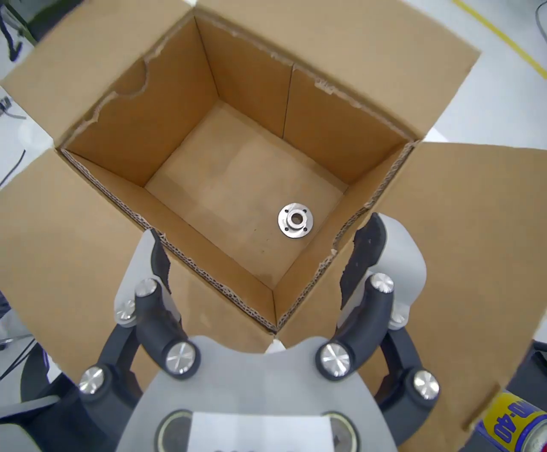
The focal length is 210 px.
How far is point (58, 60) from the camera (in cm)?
20.8
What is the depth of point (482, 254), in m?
0.117
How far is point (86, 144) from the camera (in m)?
0.222
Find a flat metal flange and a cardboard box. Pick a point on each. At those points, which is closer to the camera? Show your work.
Flat metal flange: pixel (295, 220), depth ≈ 34.0 cm
Cardboard box: pixel (333, 127), depth ≈ 25.3 cm
Comparison: 25.3 < 34.0
Answer: cardboard box
